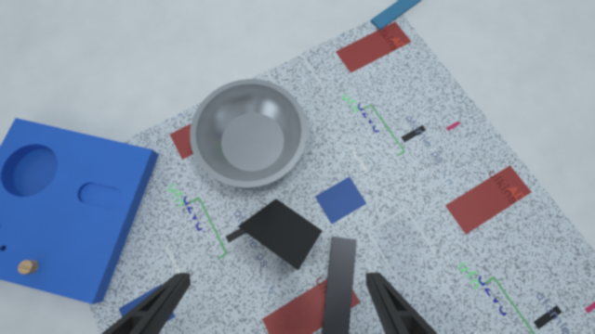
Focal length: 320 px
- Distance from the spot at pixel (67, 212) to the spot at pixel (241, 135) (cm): 15.9 cm
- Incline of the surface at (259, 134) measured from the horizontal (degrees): 0 degrees
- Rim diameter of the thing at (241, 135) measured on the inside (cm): 9.1 cm
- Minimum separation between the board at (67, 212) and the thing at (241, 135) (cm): 3.9 cm
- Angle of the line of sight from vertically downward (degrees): 17 degrees
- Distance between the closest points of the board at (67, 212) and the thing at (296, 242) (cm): 10.2 cm
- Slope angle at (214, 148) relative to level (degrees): 43 degrees
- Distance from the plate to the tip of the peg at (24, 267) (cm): 0.7 cm
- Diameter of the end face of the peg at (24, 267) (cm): 1.0 cm
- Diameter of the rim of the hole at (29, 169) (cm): 4.8 cm
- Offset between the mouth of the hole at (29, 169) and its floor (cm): 1.2 cm
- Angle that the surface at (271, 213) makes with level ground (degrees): 59 degrees
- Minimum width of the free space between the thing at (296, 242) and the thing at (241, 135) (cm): 1.6 cm
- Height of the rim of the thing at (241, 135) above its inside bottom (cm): 2.6 cm
